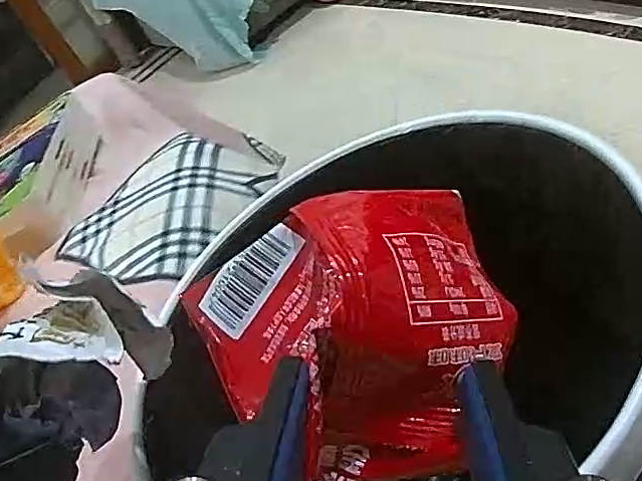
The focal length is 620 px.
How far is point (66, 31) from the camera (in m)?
2.550
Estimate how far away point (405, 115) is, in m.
1.306
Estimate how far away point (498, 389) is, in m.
0.108
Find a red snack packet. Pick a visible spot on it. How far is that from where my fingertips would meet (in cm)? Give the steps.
Where the fingertips would meet: at (383, 387), depth ≈ 12.9 cm
Red snack packet: at (373, 286), depth ≈ 13.0 cm
Forward = object depth - fingertip depth = 13.0 - 12.9 = 0.1 cm
Right of the fingertips ≈ -0.2 cm
Down from the fingertips ≈ -2.2 cm
Total distance = sqrt(forward^2 + right^2 + down^2) = sqrt(0.1^2 + (-0.2)^2 + (-2.2)^2) = 2.2 cm
